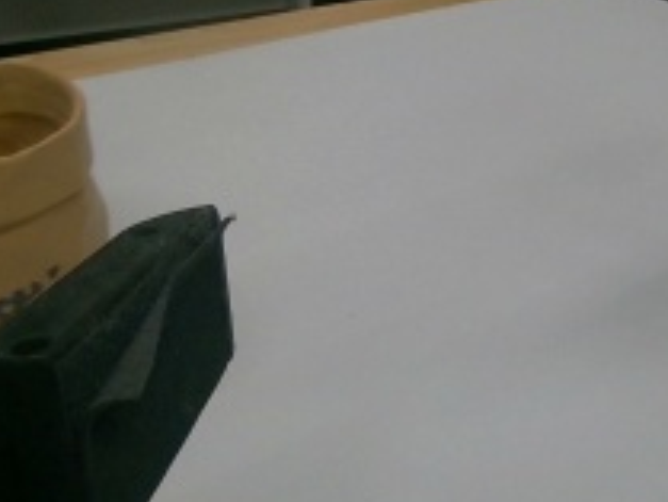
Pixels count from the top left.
**Question:** At what distance from the camera does the surface at (439, 289) appear? [centimeters]
**Answer:** 25.7

**Question:** Which lies at a shorter distance from the camera: the surface at (161, 417) or the surface at (65, 110)?
**Answer:** surface at (161, 417)

**Question:** What's nearer the camera in this picture, the surface at (129, 282) or the surface at (544, 129)?
**Answer:** surface at (129, 282)

**Question:** Camera-to-surface at (286, 228) range? [centimeters]
**Answer:** 29.1

**Question:** The surface at (116, 103) — depth? [centimeters]
**Answer:** 38.3

